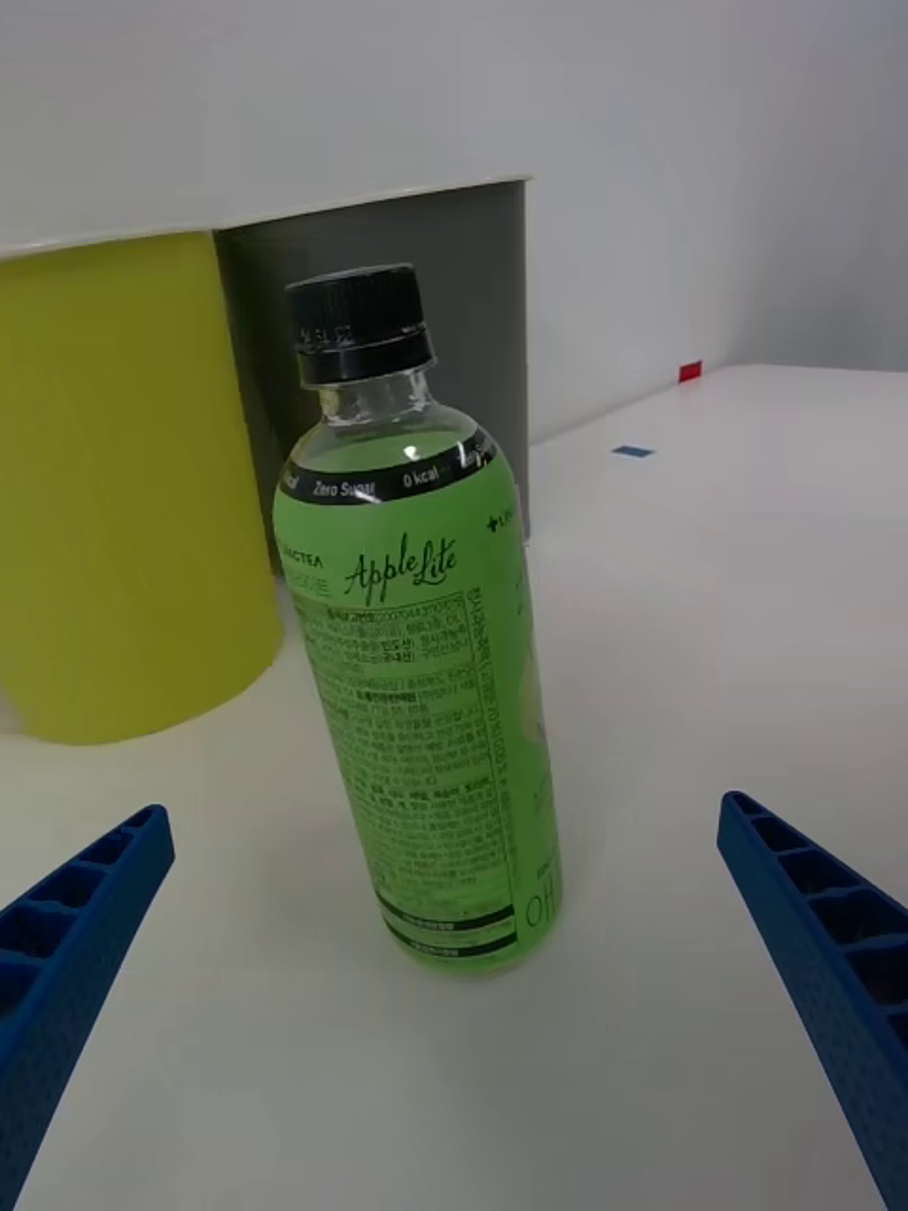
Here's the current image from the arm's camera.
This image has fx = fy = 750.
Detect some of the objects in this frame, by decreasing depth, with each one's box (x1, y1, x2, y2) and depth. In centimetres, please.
yellow cylindrical container: [0, 233, 280, 744]; 35.0 cm
green plastic bottle: [274, 265, 562, 973]; 16.5 cm

